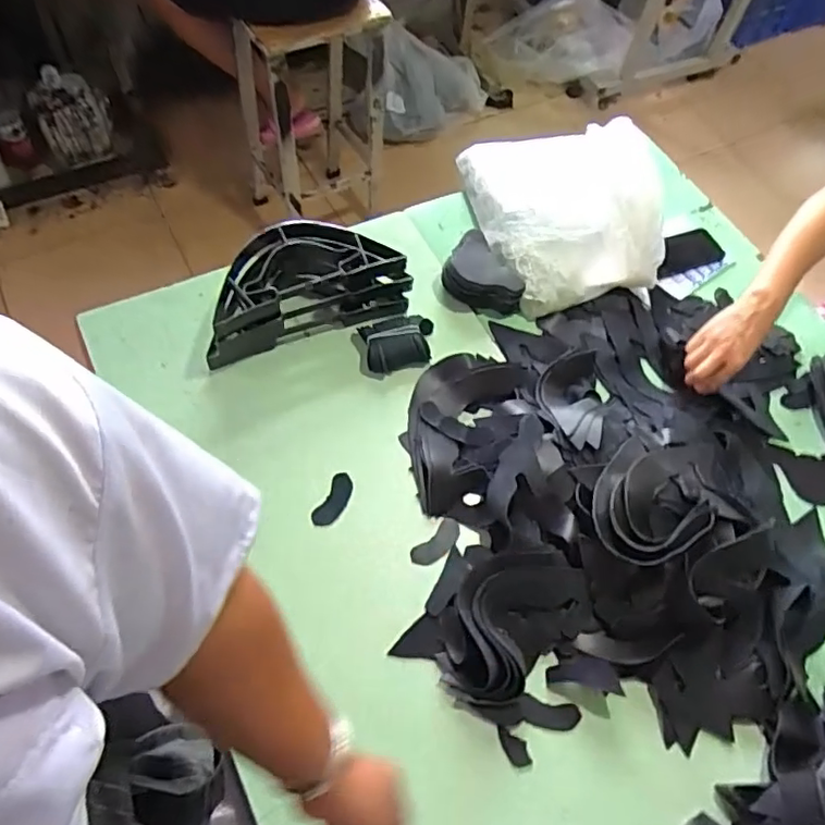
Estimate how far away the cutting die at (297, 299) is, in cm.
87.1
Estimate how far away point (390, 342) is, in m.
0.877
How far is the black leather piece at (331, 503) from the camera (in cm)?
79.7
